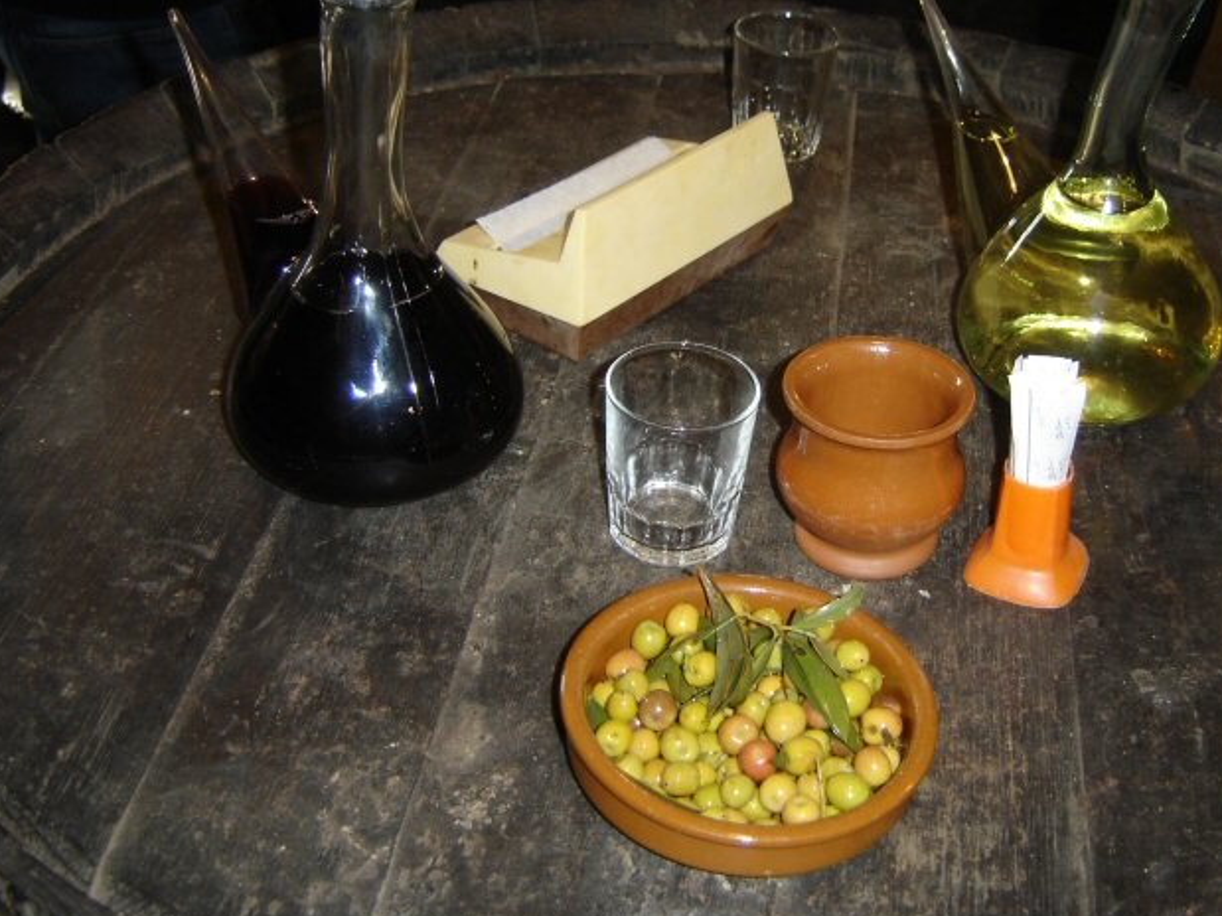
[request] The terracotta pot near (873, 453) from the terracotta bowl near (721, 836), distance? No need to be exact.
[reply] 8 inches.
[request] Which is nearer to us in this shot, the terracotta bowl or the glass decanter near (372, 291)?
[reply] The terracotta bowl.
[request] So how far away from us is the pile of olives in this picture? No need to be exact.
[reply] 40 inches.
